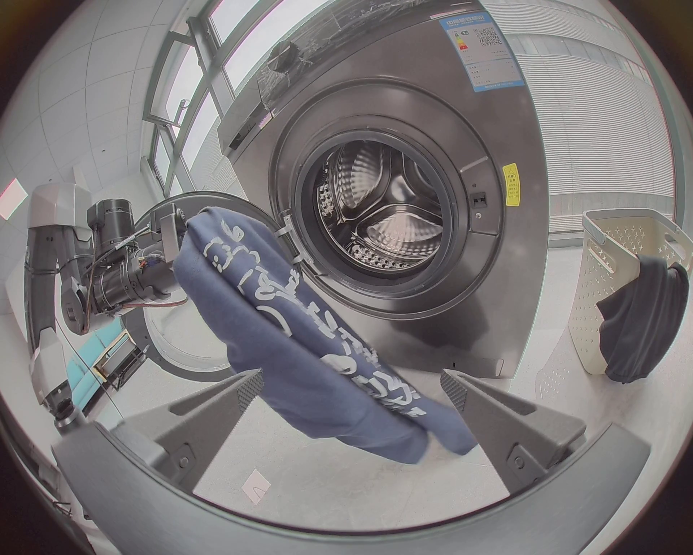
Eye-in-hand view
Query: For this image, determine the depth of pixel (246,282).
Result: Roughly 0.14 metres from the viewpoint.
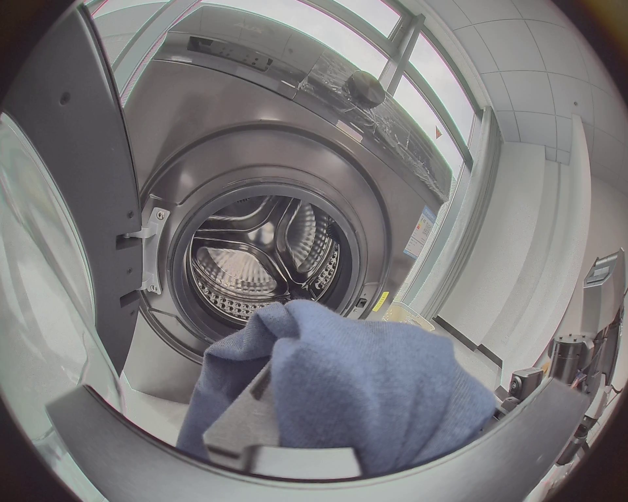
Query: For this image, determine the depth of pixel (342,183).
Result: Roughly 0.24 metres from the viewpoint.
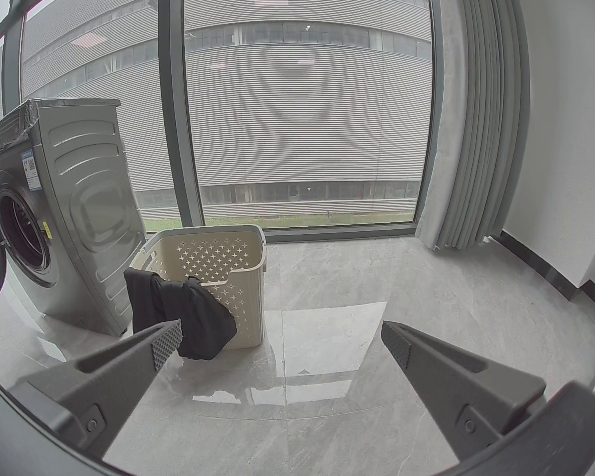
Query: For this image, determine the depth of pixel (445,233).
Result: Roughly 1.12 metres from the viewpoint.
